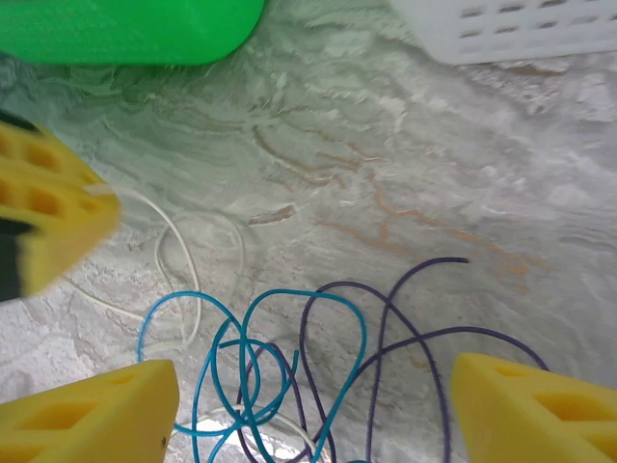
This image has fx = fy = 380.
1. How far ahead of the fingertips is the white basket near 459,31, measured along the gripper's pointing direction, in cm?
7.3 centimetres
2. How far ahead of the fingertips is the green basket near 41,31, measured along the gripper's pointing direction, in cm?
14.2 centimetres
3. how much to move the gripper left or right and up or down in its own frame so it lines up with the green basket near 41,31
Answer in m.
0.134 metres left, 0.083 metres up
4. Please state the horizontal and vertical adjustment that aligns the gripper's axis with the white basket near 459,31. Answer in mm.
50 millimetres right, 79 millimetres up
